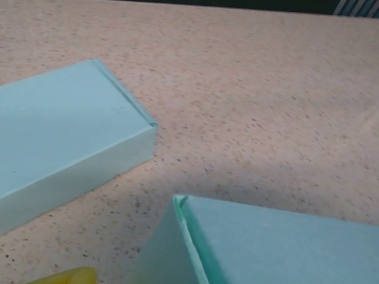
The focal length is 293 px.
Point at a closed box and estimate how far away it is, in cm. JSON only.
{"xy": [36, 147], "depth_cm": 21.2}
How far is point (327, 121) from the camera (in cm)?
34.6
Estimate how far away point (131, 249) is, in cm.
22.2
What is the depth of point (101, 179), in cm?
24.4
